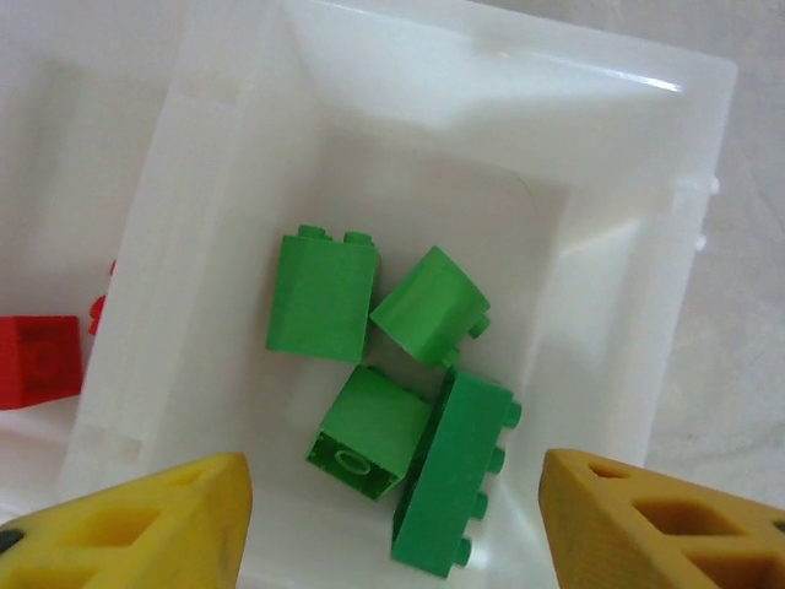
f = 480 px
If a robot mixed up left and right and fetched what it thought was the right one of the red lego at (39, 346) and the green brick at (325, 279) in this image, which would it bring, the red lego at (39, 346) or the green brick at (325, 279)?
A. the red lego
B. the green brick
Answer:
A
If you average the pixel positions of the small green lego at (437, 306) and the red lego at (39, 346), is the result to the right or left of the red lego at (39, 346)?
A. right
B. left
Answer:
A
